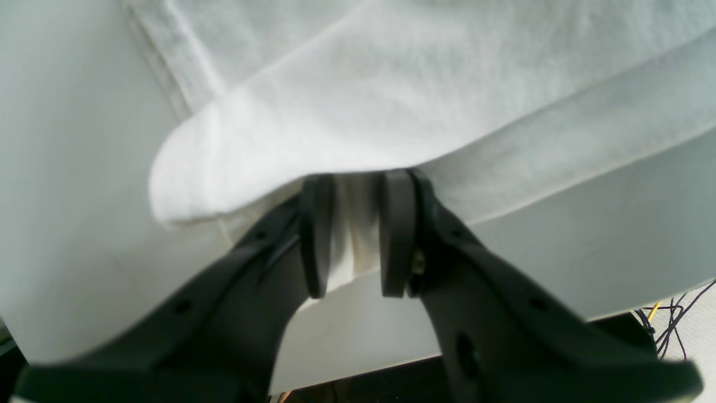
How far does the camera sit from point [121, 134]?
15.5 centimeters
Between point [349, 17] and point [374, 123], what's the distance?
3.9 centimeters
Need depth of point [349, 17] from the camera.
10.9 centimeters
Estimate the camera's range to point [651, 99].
9.6 centimeters
